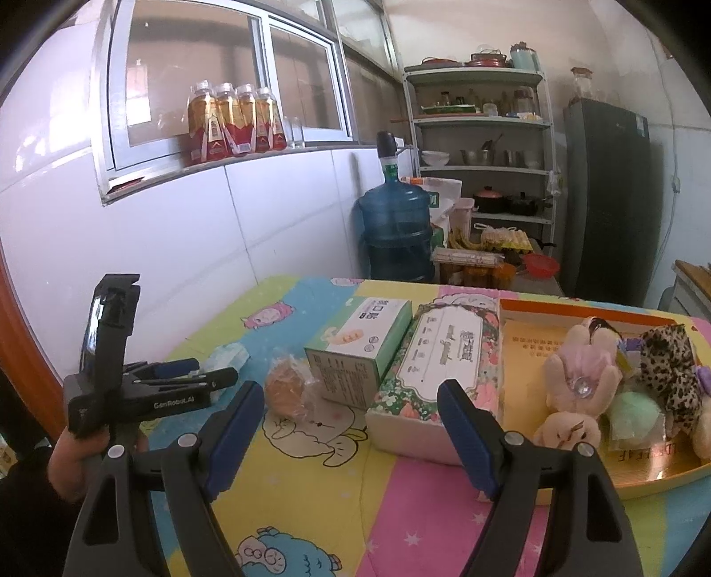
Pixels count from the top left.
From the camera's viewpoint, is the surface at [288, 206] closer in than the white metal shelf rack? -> yep
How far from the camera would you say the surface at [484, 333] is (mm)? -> About 207 mm.
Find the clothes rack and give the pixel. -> The camera can't see the clothes rack from here.
